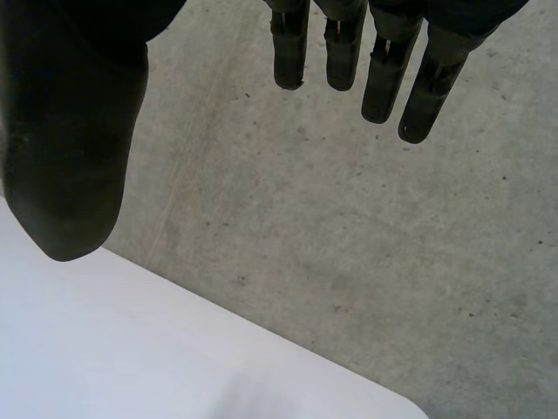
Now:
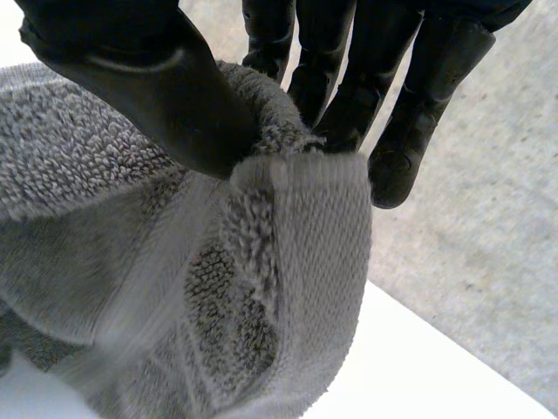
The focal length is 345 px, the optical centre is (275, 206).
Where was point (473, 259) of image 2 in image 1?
[337, 283]
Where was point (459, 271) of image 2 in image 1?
[328, 296]
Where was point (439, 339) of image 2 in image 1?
[320, 363]
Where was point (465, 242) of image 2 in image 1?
[327, 269]
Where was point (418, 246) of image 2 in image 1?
[289, 279]
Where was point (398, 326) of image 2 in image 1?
[281, 363]
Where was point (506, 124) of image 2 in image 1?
[344, 162]
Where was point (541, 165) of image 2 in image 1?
[375, 195]
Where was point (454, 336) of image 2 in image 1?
[332, 356]
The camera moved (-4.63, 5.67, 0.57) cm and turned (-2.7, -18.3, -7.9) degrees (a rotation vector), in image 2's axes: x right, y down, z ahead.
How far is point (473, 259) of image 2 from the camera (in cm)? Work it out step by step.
Same point in image 1: (337, 283)
Lens distortion: small
Corrected for the turn = (337, 283) rotated by (2.7, 18.3, 7.9) degrees = (448, 290)
Disparity in y = 290 − 259 = 31 px
Pixels from centre = 290 − 206 = 84 px
Depth = (focal length × move down − pixels from centre × move ahead) ÷ disparity = (345 × 5.67 − 84 × 0.57) ÷ 31 = (1956.15 − 47.88) ÷ 31 = 1908.27 ÷ 31 = 61.6 cm
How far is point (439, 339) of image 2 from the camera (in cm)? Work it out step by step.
Same point in image 1: (320, 363)
Lens distortion: small
Corrected for the turn = (320, 363) rotated by (2.7, 18.3, 7.9) degrees = (415, 369)
Disparity in y = 369 − 339 = 30 px
Pixels from centre = 369 − 206 = 163 px
Depth = (focal length × move down − pixels from centre × move ahead) ÷ disparity = (345 × 5.67 − 163 × 0.57) ÷ 30 = (1956.15 − 92.91) ÷ 30 = 1863.24 ÷ 30 = 62.1 cm
